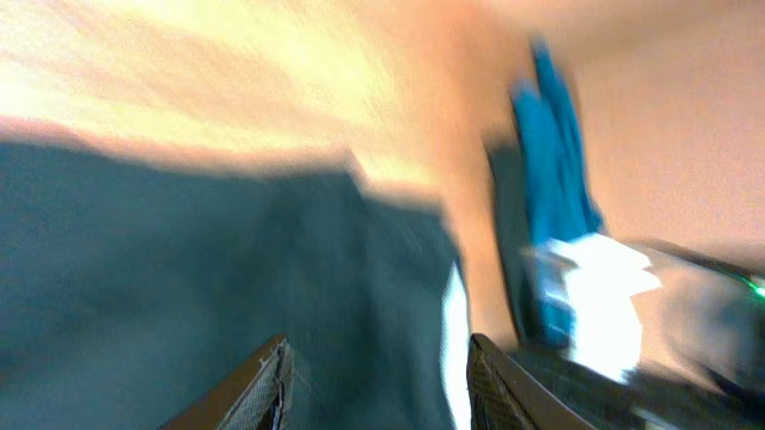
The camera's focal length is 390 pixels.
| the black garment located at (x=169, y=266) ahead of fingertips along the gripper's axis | 11 cm |
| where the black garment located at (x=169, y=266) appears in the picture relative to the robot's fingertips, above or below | Above |
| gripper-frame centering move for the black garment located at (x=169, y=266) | Left: 12 cm, down: 5 cm |
